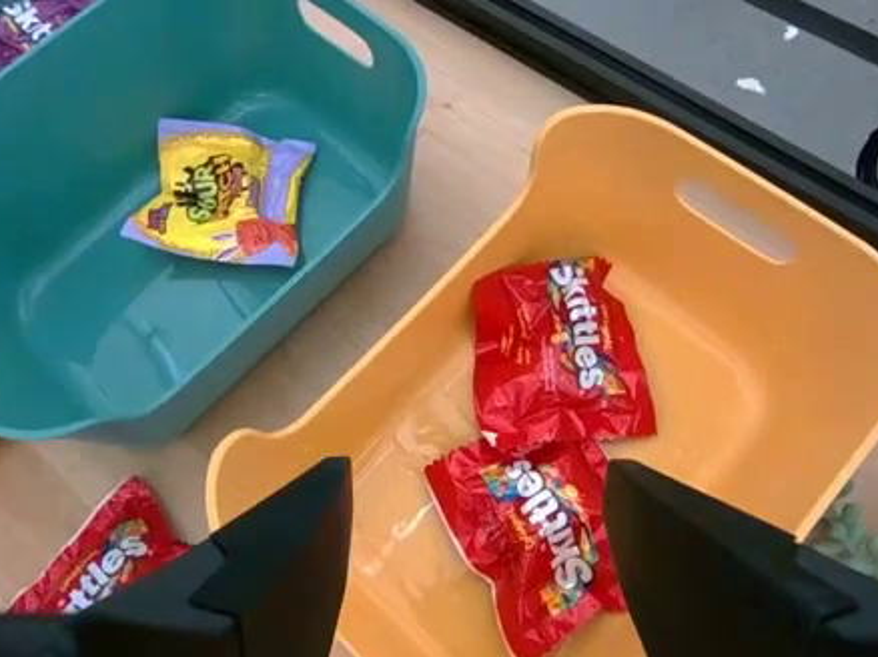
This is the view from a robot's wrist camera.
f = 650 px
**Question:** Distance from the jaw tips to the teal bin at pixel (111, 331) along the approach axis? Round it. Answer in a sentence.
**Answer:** In the pointing direction, the distance still to close between the jaws and the teal bin at pixel (111, 331) is 19 cm.

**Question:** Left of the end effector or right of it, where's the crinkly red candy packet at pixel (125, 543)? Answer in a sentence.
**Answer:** With respect to the fingers, the crinkly red candy packet at pixel (125, 543) is located on the left.

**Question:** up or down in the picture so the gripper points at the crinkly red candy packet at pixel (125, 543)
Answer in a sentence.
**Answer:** In the wrist camera image, pointing straight at the crinkly red candy packet at pixel (125, 543) requires the gripper to move down.

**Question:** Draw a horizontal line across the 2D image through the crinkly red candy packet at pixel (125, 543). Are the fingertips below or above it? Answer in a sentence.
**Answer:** The fingertips appear above the crinkly red candy packet at pixel (125, 543) in the 2D image.

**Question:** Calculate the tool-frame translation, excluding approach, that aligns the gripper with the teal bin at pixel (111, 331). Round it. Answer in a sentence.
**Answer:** The alignment correction needed for the teal bin at pixel (111, 331) in the gripper frame is 15 cm left and 3 cm down.

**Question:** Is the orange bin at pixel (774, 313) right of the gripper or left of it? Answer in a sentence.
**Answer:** With the gripper as reference, the orange bin at pixel (774, 313) sits to the right.

